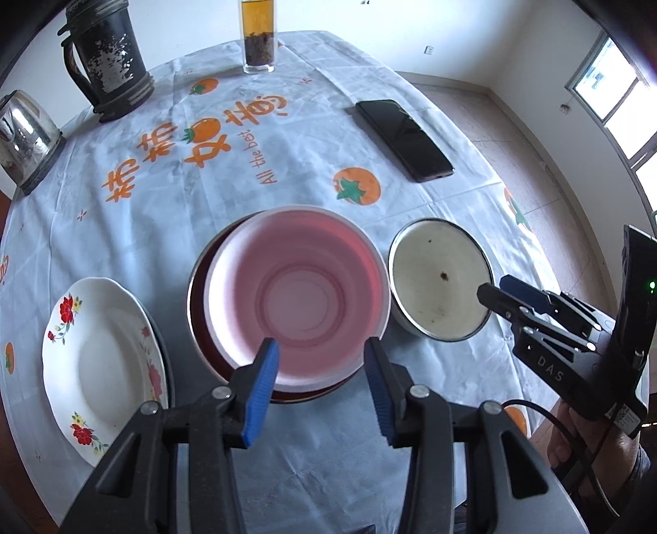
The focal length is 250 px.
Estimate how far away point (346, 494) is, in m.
0.17
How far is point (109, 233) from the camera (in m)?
0.21
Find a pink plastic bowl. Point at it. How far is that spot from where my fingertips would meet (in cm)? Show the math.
Where the fingertips would meet: at (321, 346), depth ≈ 13.1 cm
Pink plastic bowl: at (297, 275), depth ≈ 18.2 cm
Forward = object depth - fingertip depth = 18.2 - 13.1 = 5.1 cm
Right of the fingertips ≈ -1.7 cm
Down from the fingertips ≈ -3.9 cm
Straight-line distance = √(forward² + right² + down²) = √(5.1² + (-1.7)² + (-3.9)²) = 6.6 cm
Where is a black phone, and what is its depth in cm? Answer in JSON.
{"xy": [414, 147], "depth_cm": 28.3}
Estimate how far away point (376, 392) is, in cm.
9.2
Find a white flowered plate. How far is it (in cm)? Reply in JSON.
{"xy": [119, 353], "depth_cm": 16.6}
